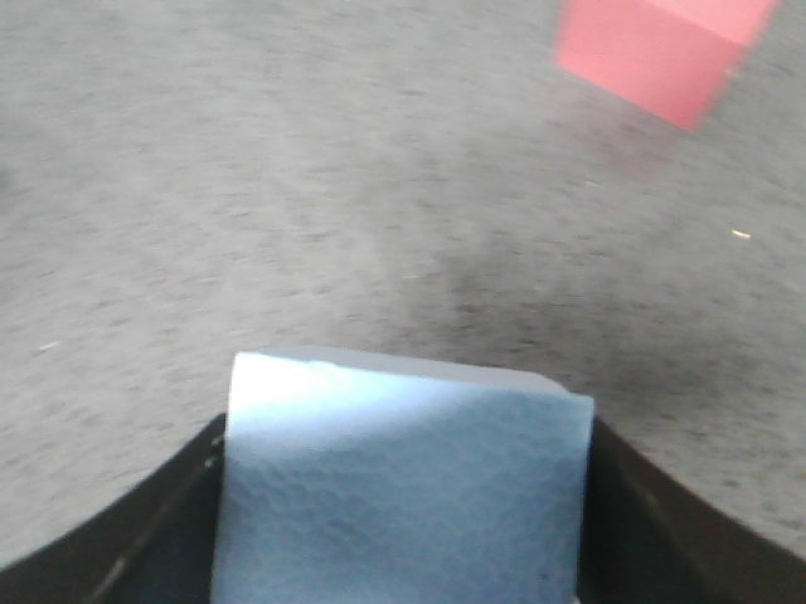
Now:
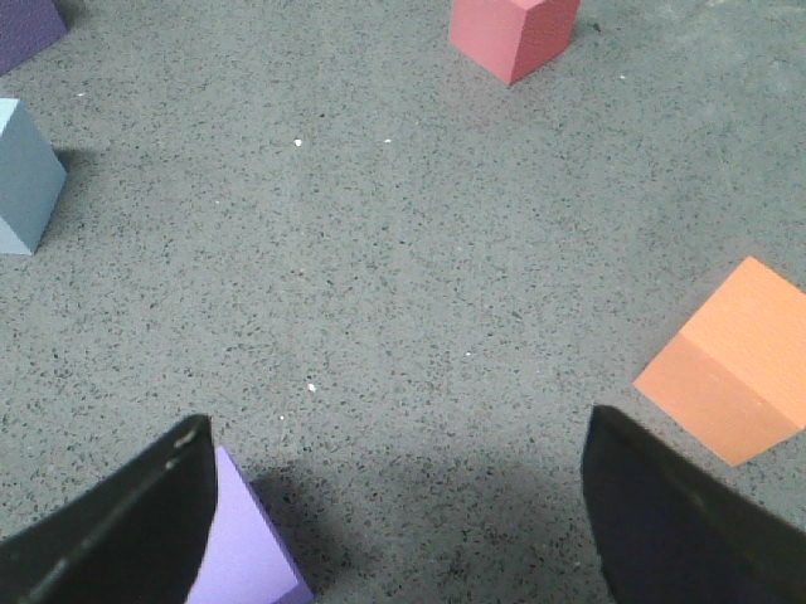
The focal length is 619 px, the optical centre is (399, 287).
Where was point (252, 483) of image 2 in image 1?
out of view
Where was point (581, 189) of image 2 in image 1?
out of view
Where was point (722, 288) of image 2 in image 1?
out of view
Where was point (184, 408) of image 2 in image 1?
out of view
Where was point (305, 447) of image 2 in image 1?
out of view
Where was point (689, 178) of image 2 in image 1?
out of view
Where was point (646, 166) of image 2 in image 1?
out of view
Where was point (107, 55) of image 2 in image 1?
[52, 261]
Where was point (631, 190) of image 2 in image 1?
out of view
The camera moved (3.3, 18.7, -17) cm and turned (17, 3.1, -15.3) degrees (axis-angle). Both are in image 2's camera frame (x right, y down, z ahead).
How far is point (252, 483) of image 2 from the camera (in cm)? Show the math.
Match in image 1: out of view, so can't triangulate
Estimated depth ≈ 29.3 cm
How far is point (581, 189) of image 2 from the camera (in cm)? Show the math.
Match in image 1: out of view, so can't triangulate
Estimated depth ≈ 39.0 cm
